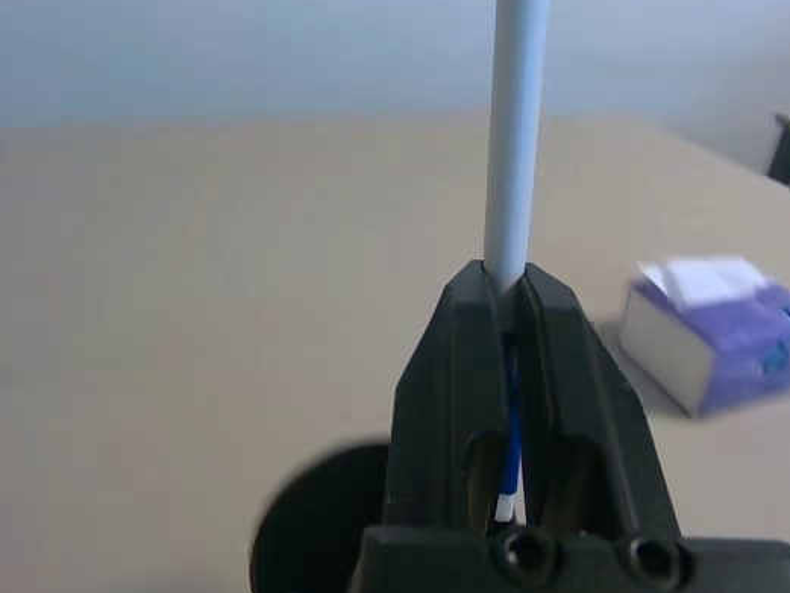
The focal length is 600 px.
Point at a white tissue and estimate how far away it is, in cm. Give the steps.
Pixel: (707, 279)
Opposite edges: (658, 286), (759, 271)
Size in pixels = √((759 − 658)² + (286 − 271)²) = 102 px
Real size ≈ 7.9 cm
Depth = focal length × real size ÷ size in pixels = 600 × 7.9 ÷ 102 = 46.5 cm
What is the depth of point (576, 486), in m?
0.08
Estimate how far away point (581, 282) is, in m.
0.55
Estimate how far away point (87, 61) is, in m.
0.91
